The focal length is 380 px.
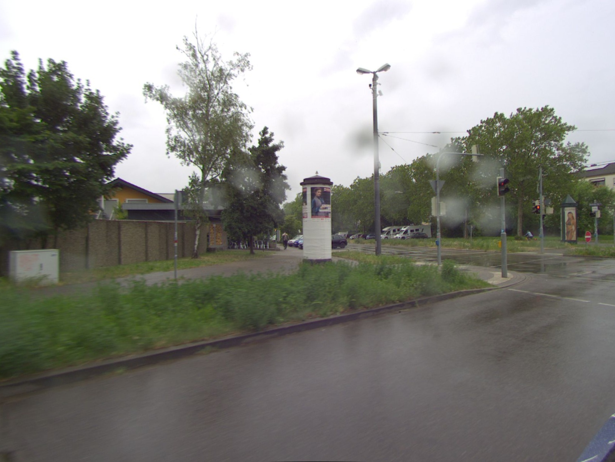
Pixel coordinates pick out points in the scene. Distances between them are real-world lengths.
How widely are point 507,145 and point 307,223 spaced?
39.8 metres

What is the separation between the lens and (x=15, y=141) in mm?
12154

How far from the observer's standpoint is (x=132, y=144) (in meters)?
15.8

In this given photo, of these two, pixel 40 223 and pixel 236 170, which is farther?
pixel 236 170

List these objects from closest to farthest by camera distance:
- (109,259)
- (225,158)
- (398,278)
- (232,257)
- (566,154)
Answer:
(398,278)
(109,259)
(225,158)
(232,257)
(566,154)

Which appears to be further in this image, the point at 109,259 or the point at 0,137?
the point at 109,259

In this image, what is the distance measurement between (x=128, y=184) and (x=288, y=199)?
72.9 ft

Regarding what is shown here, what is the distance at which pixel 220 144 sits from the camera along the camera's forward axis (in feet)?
65.8

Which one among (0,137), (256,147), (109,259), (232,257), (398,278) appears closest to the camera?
(398,278)

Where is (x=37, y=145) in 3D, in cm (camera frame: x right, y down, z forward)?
(-885, -270, 1275)

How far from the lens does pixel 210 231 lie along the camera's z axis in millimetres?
34842

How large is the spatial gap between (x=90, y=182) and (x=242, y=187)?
607 inches

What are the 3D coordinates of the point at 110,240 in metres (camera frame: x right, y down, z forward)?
(-10.17, 0.45, 19.98)

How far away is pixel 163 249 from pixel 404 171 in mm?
61104

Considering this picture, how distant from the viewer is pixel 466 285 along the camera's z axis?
8.91 metres

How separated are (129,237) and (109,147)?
7201 millimetres

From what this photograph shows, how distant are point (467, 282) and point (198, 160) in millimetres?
16704

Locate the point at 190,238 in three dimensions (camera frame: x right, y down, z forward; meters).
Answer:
(-8.24, 0.49, 27.26)

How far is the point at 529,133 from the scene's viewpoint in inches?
1629

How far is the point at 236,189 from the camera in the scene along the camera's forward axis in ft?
76.4

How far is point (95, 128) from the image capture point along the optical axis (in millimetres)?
14337

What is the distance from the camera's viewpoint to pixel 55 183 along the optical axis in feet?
41.6

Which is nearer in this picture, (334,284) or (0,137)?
(334,284)
